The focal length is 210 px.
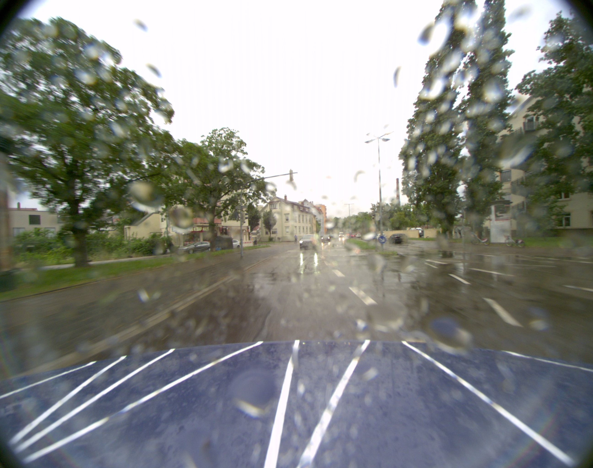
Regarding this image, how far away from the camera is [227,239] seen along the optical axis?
22006mm

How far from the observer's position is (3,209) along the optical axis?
603cm

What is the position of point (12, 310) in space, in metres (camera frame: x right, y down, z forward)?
(-6.52, 1.71, 4.77)

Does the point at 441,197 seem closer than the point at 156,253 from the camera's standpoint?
No

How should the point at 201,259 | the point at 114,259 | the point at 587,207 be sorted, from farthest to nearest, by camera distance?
the point at 587,207, the point at 114,259, the point at 201,259

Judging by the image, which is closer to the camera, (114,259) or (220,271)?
(220,271)

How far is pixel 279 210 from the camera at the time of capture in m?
57.7

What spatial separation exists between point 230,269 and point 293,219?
4686cm

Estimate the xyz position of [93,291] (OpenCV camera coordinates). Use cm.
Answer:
(-627, 169, 641)

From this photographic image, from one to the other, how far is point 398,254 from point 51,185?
22010mm

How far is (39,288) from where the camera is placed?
21.6 feet

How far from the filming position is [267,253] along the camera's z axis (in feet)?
59.8

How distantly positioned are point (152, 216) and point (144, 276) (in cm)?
3301

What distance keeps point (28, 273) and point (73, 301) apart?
293 inches

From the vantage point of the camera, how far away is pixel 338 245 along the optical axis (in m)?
29.6

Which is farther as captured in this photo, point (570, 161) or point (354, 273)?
point (570, 161)

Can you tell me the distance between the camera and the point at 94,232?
36.2ft

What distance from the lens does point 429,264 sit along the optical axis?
1100cm

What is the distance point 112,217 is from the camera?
40.6ft

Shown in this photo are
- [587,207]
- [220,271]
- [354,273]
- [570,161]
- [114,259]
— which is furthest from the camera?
[587,207]

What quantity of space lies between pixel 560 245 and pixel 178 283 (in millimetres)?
25599

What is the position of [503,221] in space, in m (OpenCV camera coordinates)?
(18.66, -1.31, 18.91)

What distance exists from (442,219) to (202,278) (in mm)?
30081
